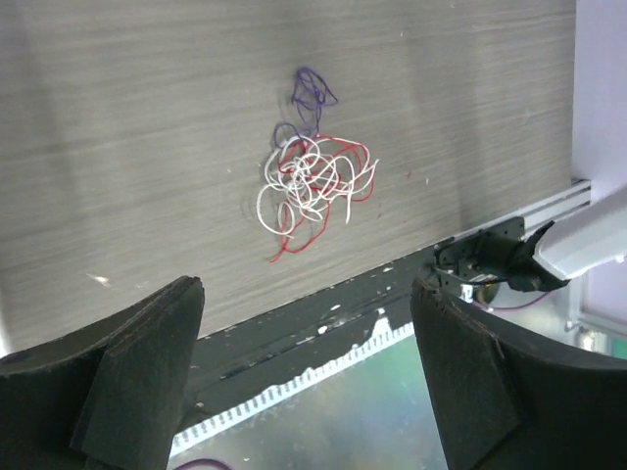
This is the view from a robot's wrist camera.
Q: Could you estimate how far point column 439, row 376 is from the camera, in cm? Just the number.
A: 11.6
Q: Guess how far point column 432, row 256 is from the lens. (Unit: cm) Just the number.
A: 58.1
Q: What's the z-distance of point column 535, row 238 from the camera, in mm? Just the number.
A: 516
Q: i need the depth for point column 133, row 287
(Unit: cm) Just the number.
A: 39.0
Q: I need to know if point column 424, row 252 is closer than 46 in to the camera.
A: Yes.
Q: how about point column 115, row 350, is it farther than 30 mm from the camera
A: Yes.
